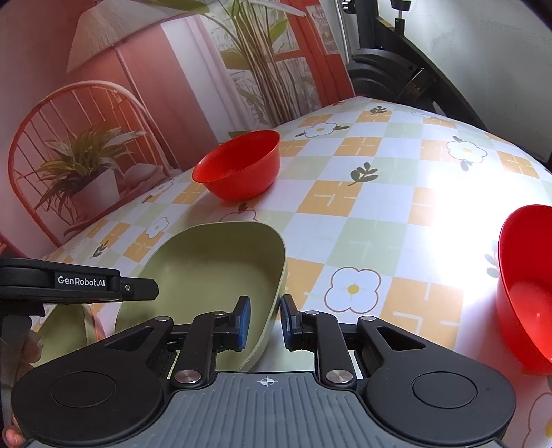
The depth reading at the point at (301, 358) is 155 millimeters.
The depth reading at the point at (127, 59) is 392 millimeters.
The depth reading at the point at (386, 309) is 156 millimeters.
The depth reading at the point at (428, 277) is 157 millimeters.
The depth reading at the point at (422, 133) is 286 millimeters.
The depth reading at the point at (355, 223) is 220 millimeters.
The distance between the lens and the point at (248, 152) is 343 millimeters.
